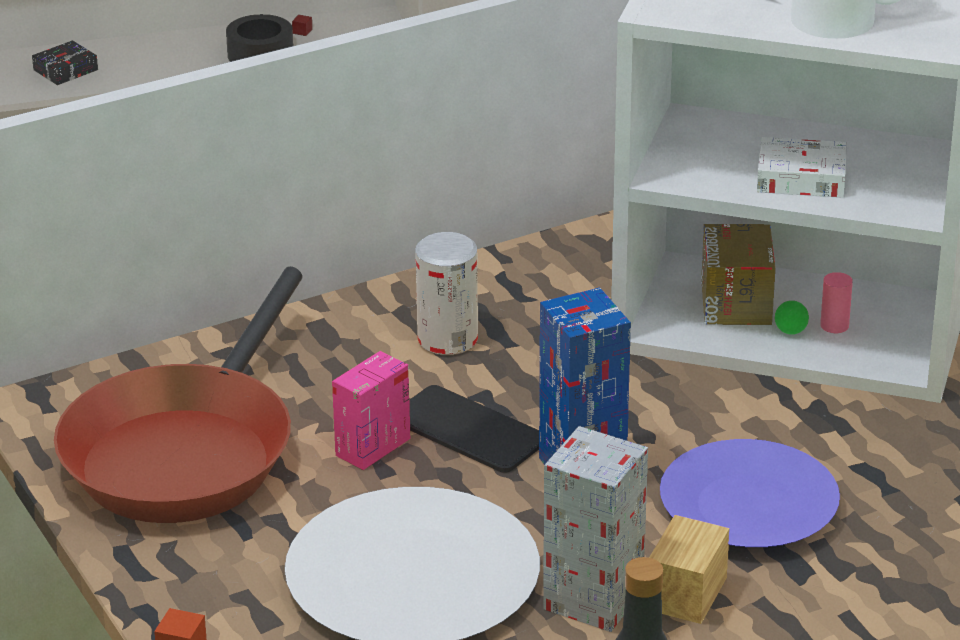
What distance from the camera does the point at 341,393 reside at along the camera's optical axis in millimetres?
2753

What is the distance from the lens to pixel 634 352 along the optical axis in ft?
9.700

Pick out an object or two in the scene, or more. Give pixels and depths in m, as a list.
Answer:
- block (691, 566): 2.554 m

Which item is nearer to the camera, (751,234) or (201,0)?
(751,234)

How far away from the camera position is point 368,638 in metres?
2.539

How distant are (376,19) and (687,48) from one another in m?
1.856

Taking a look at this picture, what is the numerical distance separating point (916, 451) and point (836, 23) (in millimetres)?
452

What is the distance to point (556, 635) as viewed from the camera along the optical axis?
8.418 feet

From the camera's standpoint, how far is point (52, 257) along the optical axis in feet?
9.587

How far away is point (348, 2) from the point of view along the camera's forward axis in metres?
4.776

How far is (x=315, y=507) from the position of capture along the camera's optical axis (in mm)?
2734

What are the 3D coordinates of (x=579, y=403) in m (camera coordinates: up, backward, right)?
(-0.082, -2.690, 0.098)

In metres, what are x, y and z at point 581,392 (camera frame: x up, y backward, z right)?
(-0.071, -2.684, 0.100)

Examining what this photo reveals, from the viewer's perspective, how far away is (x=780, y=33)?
2721 millimetres

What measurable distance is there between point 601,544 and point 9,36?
2429 mm

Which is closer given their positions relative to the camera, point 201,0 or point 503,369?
point 503,369

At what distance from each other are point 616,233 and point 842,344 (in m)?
0.281

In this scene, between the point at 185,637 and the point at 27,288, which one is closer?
the point at 185,637
